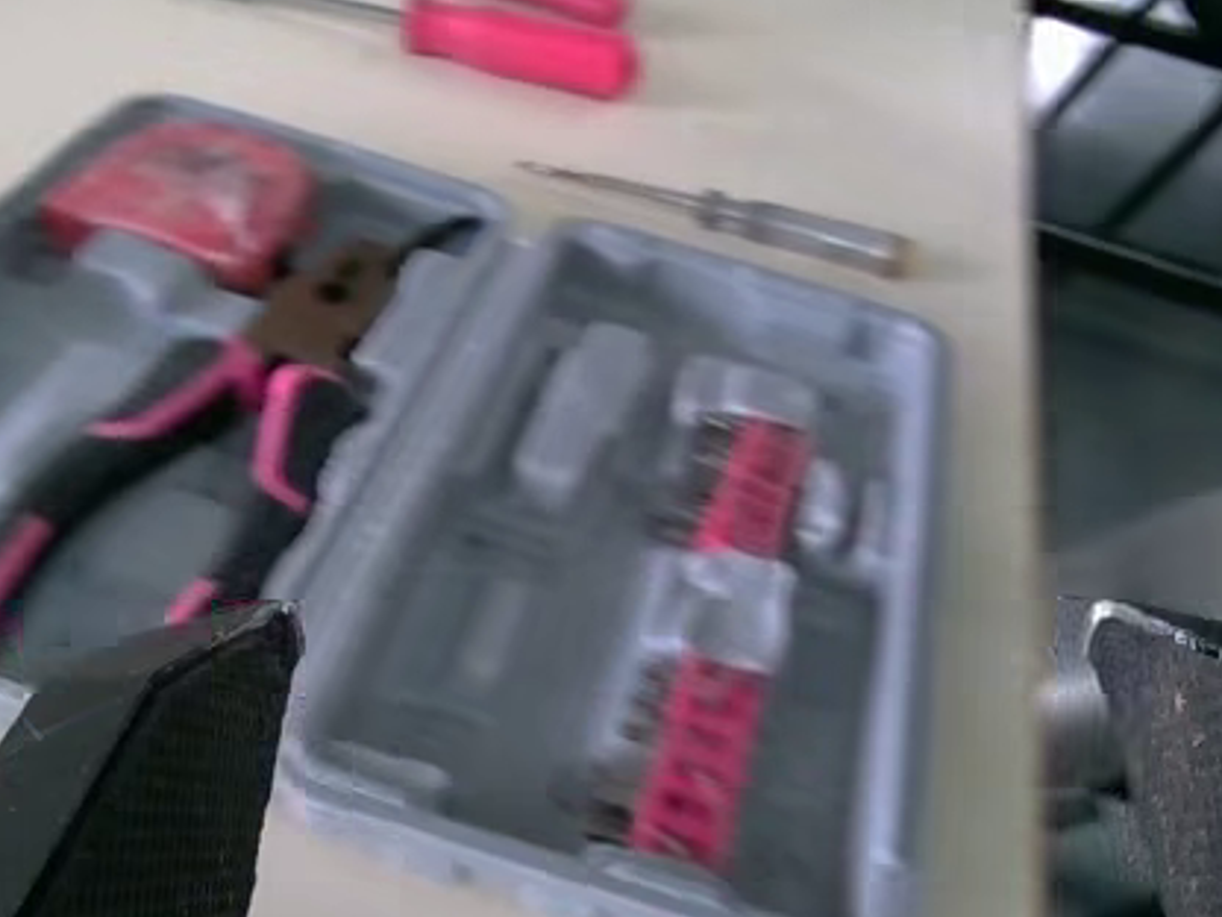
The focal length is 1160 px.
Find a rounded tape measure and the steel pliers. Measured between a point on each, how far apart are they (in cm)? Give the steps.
Rounded tape measure: pixel (195, 192), depth ≈ 30.5 cm
Steel pliers: pixel (286, 424), depth ≈ 26.0 cm
Gap across the image ≈ 7.6 cm
Depth gap = 30.5 − 26.0 = 4.5 cm
Straight-line distance = √(gap across the image² + depth gap²) = √(7.6² + 4.5²) = 8.8 cm
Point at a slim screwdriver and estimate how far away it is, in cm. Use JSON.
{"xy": [500, 42], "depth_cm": 41.5}
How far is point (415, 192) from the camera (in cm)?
33.2
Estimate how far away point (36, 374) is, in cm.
27.1
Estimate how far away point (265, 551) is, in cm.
23.9
